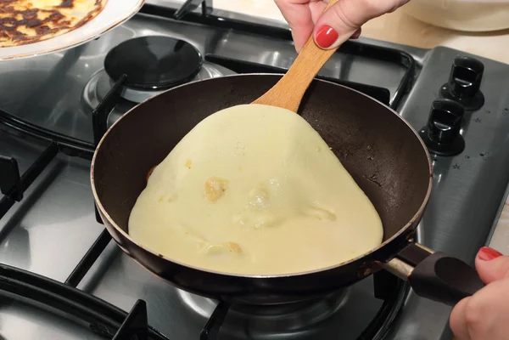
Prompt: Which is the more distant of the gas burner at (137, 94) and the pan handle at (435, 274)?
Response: the gas burner

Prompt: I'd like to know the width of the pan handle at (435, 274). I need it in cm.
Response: roughly 3.0cm

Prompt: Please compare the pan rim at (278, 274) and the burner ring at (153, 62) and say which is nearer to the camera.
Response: the pan rim

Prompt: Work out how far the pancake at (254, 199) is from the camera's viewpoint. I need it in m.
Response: roughly 0.668m

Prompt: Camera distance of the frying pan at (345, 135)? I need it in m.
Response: roughly 0.757m

